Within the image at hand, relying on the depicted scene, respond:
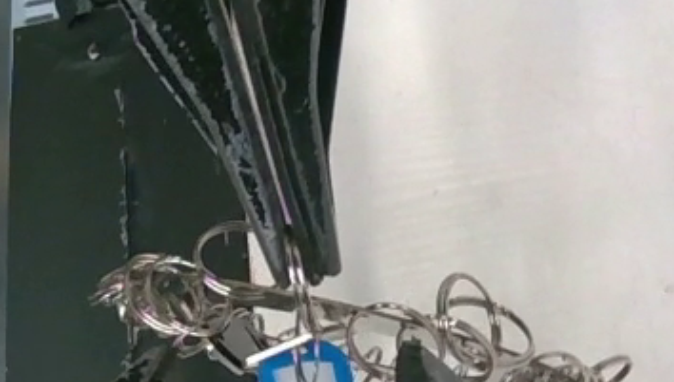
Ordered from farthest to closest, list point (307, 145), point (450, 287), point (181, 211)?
1. point (181, 211)
2. point (450, 287)
3. point (307, 145)

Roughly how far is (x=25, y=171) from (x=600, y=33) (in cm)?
30.3

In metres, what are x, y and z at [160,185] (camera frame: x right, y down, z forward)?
(-0.091, -0.002, 0.421)

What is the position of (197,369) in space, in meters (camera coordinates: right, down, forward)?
(-0.067, 0.086, 0.385)

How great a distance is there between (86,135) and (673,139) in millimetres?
292

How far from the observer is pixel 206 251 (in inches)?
15.98

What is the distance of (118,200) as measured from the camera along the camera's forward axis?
16.54 inches

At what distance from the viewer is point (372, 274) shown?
0.388 meters

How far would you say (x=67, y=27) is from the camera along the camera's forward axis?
46.0 centimetres

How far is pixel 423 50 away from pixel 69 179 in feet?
0.640

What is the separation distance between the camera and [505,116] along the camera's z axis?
1.339 ft

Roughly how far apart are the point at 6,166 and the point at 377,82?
7.98 inches

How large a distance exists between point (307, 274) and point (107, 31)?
32.1cm

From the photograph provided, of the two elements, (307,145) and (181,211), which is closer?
(307,145)

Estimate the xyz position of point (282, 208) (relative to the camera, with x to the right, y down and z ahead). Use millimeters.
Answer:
(-11, 4, 168)

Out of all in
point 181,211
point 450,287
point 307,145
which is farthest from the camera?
point 181,211

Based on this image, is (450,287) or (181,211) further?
(181,211)

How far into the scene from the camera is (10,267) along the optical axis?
415 mm

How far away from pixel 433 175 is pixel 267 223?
24.2cm

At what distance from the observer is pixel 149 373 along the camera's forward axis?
0.412 ft

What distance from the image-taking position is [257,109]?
0.522ft

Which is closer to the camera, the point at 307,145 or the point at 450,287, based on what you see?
the point at 307,145

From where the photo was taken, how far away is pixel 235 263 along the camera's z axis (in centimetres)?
40.2
